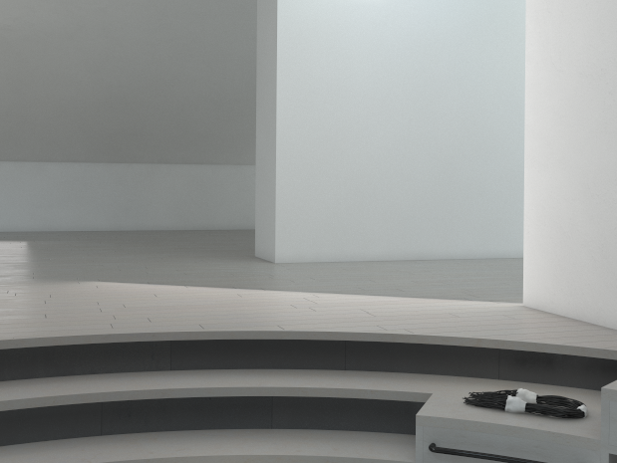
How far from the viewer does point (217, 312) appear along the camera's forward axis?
180 inches

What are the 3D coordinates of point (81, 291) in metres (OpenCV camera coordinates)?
(-1.37, 0.36, 5.42)

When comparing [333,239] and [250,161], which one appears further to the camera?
[250,161]

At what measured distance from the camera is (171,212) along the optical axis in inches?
479

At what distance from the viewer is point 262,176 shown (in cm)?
774

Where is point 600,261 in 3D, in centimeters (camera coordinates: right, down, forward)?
(139, 14, 419)

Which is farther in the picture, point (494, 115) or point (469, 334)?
point (494, 115)

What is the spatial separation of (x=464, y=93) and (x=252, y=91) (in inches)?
157

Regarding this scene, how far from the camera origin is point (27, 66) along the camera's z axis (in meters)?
10.1

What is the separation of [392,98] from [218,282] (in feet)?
8.48

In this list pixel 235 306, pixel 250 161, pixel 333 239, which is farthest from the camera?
pixel 250 161

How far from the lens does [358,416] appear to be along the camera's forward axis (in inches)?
144

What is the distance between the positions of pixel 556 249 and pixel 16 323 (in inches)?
106

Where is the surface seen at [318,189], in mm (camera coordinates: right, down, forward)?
(85, -354, 7432)

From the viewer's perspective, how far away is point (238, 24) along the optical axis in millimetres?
10128

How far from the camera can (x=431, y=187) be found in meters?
7.74

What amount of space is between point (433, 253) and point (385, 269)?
40.5 inches

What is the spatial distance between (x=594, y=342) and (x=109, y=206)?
9.08 m

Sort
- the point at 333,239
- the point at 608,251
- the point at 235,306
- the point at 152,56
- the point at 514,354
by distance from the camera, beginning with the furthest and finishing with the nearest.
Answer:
the point at 152,56 → the point at 333,239 → the point at 235,306 → the point at 608,251 → the point at 514,354

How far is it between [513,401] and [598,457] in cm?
41

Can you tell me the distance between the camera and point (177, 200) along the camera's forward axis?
12.2 meters

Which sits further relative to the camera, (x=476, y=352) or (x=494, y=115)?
(x=494, y=115)

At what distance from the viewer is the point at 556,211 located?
178 inches
